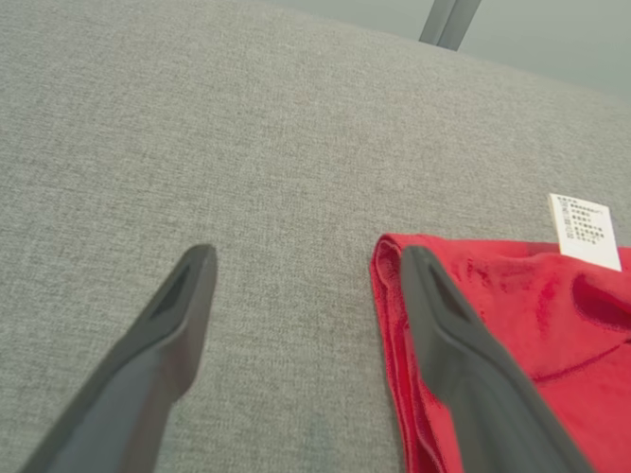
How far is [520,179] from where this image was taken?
250 mm

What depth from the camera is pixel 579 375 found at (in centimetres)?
17.3

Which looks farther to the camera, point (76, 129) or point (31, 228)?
point (76, 129)

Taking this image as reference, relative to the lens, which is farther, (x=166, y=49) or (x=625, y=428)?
(x=166, y=49)

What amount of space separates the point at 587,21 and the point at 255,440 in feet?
2.57

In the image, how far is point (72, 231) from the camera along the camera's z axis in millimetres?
159

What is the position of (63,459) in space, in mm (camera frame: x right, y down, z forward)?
(-33, 30, 59)

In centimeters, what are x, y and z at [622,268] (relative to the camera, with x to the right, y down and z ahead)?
(13.9, 1.4, 21.5)

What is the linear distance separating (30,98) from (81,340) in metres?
0.12

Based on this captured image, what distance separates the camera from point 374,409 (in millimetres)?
146

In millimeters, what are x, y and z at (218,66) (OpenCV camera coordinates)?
(-54, -94, 254)

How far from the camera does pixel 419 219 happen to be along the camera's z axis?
20.7 cm

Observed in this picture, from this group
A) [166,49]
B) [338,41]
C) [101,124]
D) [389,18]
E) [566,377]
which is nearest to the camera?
[566,377]

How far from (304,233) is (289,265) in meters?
0.02

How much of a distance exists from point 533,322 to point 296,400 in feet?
0.32

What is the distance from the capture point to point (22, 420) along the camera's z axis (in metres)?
0.12

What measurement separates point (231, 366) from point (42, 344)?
5.6 cm

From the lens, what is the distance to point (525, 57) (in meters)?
0.72

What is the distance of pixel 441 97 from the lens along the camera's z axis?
29.4cm

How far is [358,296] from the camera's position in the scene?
171 mm

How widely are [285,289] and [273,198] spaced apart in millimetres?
45

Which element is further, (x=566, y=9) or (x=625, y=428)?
(x=566, y=9)

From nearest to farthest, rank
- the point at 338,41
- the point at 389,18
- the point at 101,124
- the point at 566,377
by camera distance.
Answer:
the point at 566,377 < the point at 101,124 < the point at 338,41 < the point at 389,18
